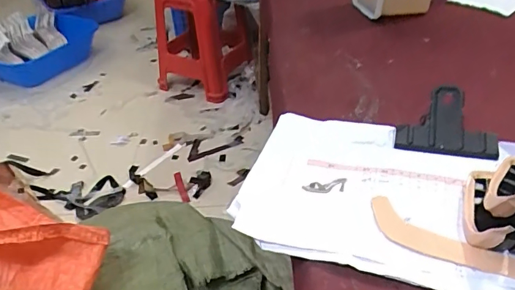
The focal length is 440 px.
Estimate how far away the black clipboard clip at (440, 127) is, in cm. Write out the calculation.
Opposite edges: (396, 127), (498, 139)
Real size ≈ 12.7 cm
Size in pixels = √((498 − 396)² + (139 − 127)²) = 103 px
Distance = focal length × real size ÷ size in pixels = 440 × 12.7 ÷ 103 = 54.3 cm
